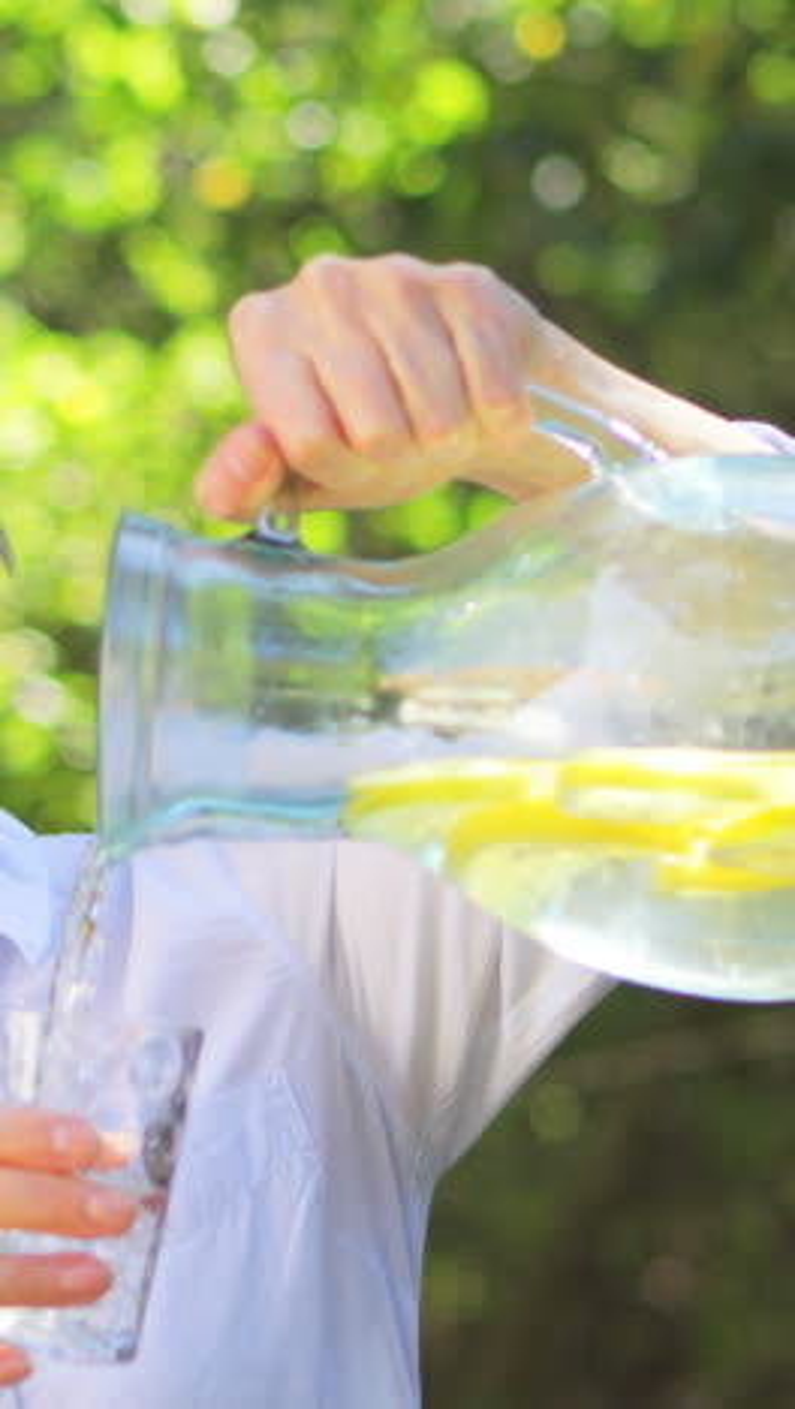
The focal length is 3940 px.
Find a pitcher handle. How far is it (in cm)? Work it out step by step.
Location: (549, 423)
Endpoints: (254, 525), (627, 423)
Size in pixels = √((627 − 254)² + (525 − 423)²) = 387 px
Real size ≈ 15.0 cm
Distance from the camera = focal length × real size / size in pixels = 3940 × 15.0 / 387 = 152.7 cm
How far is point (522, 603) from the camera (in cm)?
146.3
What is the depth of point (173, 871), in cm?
181.7
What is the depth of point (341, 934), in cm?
177.6
